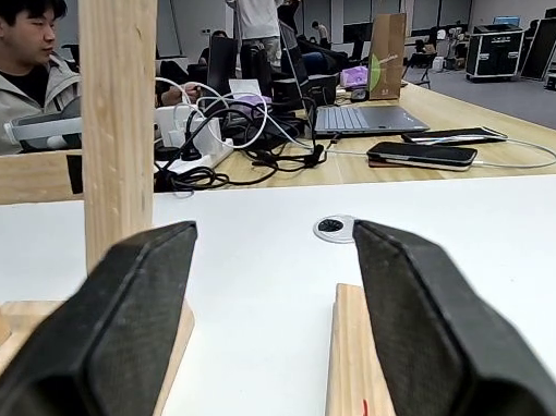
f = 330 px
- the surface at [329, 292] range from camera: 26.4 cm
- front-most of the surface at [340, 198], the surface at [522, 245]: the surface at [522, 245]
- the surface at [288, 231] farther than the surface at [97, 167] by: 21.4 cm
- depth to the surface at [547, 318]: 22.6 cm
- depth of the surface at [289, 321]: 23.8 cm
